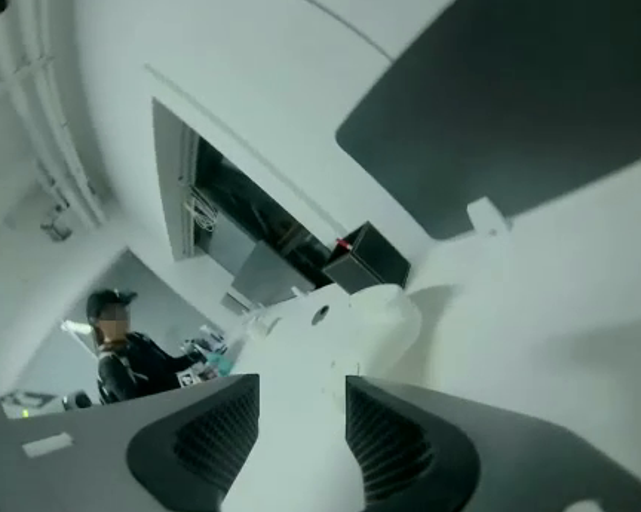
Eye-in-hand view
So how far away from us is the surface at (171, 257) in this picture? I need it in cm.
214.6 cm

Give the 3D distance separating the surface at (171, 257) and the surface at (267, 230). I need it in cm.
145.5 cm

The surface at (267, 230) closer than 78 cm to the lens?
no

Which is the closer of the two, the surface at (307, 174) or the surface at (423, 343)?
the surface at (423, 343)

